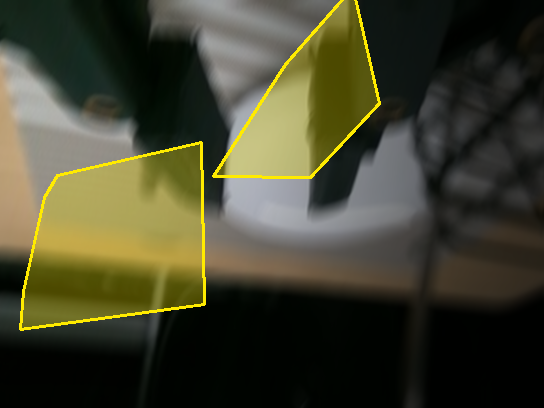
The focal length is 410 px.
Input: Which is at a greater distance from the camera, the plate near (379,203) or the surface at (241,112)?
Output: The plate near (379,203) is farther.
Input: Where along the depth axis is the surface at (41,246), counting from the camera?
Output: Approximately 0.439 meters.
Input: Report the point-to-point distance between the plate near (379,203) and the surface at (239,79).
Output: I get 0.180 meters.
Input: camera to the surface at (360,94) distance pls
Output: Depth: 0.063 meters.
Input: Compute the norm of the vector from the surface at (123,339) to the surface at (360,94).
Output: Roughly 1.816 meters in a straight line.
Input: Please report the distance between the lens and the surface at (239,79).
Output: 0.259 meters.
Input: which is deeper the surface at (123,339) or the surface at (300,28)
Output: Farther: the surface at (123,339)
